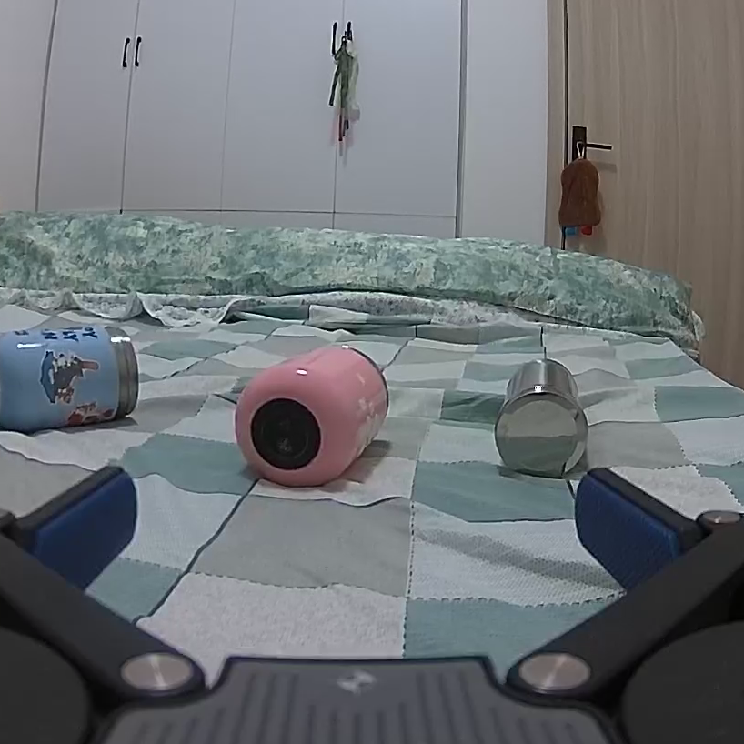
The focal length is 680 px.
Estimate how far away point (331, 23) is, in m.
2.31
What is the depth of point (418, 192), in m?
2.31
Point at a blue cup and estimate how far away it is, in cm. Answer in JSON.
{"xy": [82, 373], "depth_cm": 50.2}
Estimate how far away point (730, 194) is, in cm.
210.9
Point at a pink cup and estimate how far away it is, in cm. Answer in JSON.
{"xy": [314, 410], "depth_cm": 40.5}
